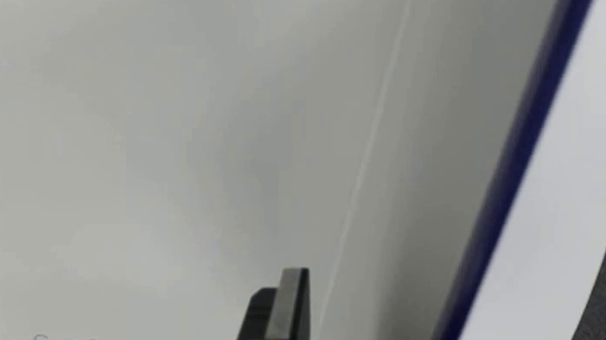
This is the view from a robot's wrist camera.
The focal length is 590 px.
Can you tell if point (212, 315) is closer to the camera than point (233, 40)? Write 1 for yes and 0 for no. 0
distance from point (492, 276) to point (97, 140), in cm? Approximately 23.9 cm.
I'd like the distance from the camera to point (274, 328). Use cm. Approximately 12.4 cm.
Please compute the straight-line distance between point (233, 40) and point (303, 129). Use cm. Approximately 4.7 cm.
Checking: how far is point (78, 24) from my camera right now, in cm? Approximately 22.0 cm.
